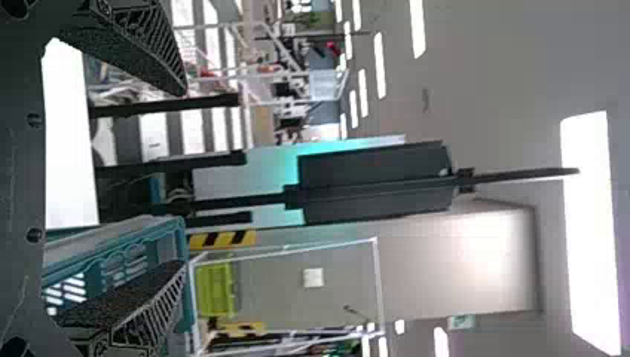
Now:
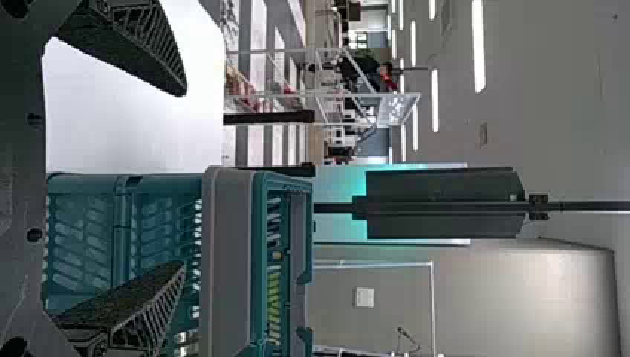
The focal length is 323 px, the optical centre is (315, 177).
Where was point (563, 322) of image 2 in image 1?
[495, 277]
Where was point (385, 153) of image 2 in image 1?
[337, 120]
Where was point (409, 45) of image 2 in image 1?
[352, 7]
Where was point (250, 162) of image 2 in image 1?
[187, 150]
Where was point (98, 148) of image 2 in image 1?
out of view
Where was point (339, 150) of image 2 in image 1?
[290, 121]
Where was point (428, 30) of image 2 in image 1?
out of view
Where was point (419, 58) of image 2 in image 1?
[364, 20]
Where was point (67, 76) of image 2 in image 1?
out of view
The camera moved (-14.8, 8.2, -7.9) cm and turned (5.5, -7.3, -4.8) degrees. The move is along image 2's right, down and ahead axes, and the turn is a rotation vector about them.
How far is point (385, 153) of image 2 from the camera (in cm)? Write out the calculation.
Match in image 1: (337, 120)
Lens distortion: small
Without the rotation = (337, 120) rotated by (-5.5, 7.3, 4.8) degrees = (382, 155)
Disparity in x = 382 - 385 = -3 px, too small to triangulate
Estimated depth: about 728.7 cm
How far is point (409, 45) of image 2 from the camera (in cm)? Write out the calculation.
Match in image 1: (352, 7)
Lens distortion: small
Without the rotation = (352, 7) rotated by (-5.5, 7.3, 4.8) degrees = (405, 46)
Disparity in x = 405 - 409 = -4 px, too small to triangulate
Estimated depth: about 667.8 cm
